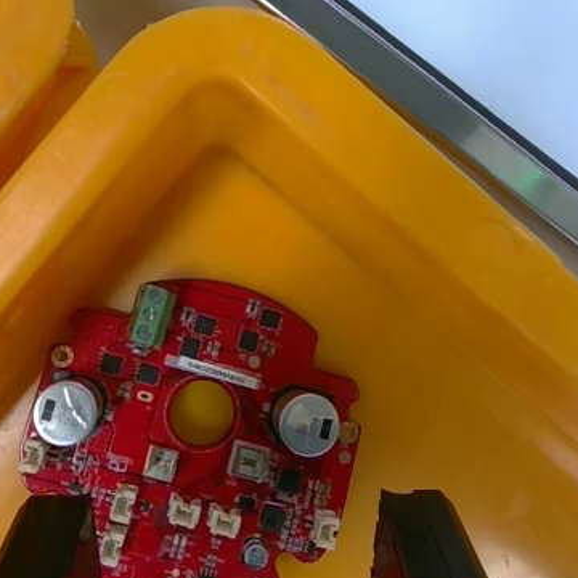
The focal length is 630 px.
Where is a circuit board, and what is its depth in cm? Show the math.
Pixel: (195, 463)
Edge pixels: (31, 414), (348, 486)
Apparent span = √((348 - 31)² + (486 - 414)²) = 325 px
Actual span ≈ 8.9 cm
Depth = focal length · actual span / apparent span = 630 · 8.9 / 325 = 17.3 cm
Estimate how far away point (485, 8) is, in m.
0.189
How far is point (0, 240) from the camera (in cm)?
12.0
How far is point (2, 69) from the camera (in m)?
0.119
